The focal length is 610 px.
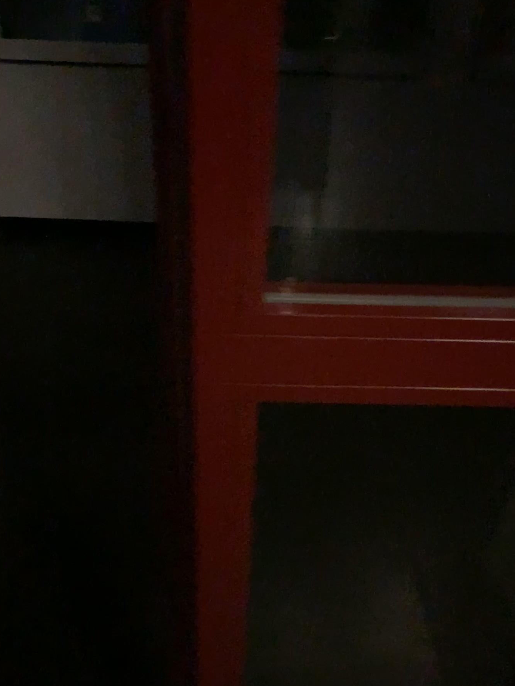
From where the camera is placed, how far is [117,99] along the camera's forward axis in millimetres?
2930

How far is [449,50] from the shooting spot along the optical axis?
2.86 metres

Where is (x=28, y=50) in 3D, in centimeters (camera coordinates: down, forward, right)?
(-135, 281, -106)

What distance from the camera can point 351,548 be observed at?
65.2 inches

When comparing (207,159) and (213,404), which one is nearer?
(207,159)

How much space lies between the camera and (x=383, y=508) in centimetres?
178

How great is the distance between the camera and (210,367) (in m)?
0.52

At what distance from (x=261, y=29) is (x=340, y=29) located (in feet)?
8.95

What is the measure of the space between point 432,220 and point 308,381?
299 cm

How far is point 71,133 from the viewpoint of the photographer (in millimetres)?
3021

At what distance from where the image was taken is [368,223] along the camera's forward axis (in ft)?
10.8

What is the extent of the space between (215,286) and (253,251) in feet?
0.14

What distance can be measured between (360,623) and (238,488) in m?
1.05

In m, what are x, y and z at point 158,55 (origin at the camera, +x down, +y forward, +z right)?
(-0.21, 0.46, -0.07)

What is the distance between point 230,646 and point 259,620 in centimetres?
77

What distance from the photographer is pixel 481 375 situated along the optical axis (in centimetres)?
53

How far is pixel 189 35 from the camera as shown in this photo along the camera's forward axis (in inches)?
15.3

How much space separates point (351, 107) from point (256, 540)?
85.9 inches

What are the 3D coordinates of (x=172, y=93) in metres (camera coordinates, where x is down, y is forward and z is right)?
(-0.18, 0.44, -0.06)
